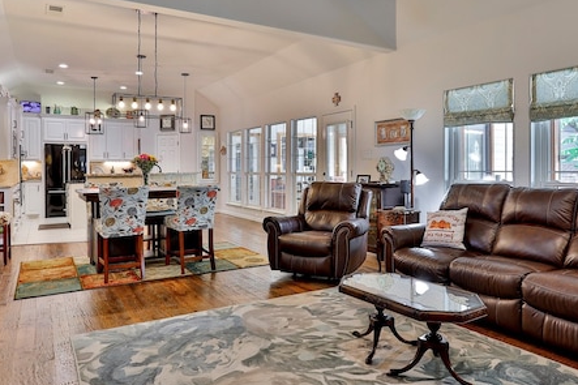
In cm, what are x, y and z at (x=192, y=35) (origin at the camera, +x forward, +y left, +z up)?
(673, 146, 239)

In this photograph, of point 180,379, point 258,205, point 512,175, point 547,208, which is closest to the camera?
point 180,379

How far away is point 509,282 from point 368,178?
138 inches

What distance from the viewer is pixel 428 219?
167 inches

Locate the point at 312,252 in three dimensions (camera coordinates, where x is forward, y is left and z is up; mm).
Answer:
(4582, -247, -606)

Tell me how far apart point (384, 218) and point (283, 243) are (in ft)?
4.47

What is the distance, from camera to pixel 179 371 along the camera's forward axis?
2.73 meters

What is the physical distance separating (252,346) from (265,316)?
1.90 ft

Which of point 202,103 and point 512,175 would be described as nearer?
point 512,175

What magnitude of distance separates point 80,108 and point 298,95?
5956 mm

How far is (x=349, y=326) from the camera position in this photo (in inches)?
132

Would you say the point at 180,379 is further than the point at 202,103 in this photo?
No

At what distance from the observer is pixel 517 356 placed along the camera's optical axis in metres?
2.80

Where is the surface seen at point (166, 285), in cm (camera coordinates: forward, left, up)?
(464, 123, -93)

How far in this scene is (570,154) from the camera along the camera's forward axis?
13.6 ft

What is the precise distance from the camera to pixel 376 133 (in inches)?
252

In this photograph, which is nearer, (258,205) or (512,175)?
(512,175)

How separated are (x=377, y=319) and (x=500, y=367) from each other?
2.50ft

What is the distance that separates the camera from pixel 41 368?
112 inches

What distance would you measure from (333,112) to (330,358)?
5.07m

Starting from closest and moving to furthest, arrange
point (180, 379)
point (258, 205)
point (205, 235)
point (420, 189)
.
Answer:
point (180, 379), point (420, 189), point (205, 235), point (258, 205)

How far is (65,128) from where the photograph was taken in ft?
34.4

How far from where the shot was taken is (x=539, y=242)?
11.5 feet
